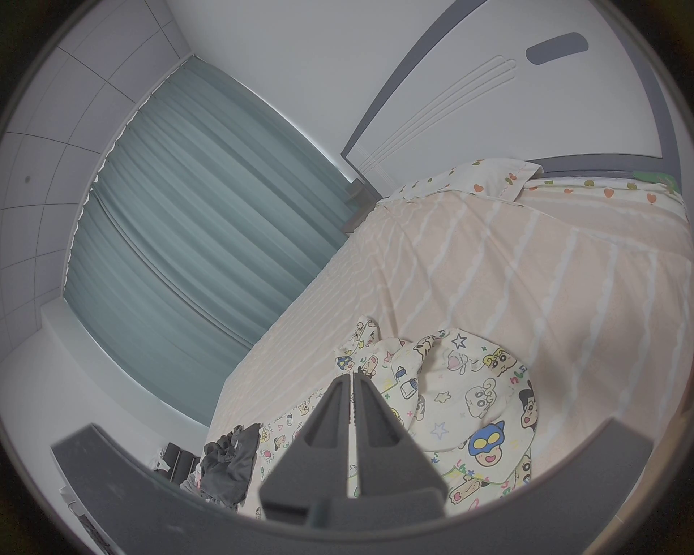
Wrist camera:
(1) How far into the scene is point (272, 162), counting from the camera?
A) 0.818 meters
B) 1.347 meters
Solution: B)
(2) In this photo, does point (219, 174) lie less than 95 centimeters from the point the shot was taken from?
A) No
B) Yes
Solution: A)
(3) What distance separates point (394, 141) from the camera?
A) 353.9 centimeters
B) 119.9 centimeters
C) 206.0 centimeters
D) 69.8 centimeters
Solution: D)
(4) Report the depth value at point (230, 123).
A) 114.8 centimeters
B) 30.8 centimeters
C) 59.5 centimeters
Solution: A)
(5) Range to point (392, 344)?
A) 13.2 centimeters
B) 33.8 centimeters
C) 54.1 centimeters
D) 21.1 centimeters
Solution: B)
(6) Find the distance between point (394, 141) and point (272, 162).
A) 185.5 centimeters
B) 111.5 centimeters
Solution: B)
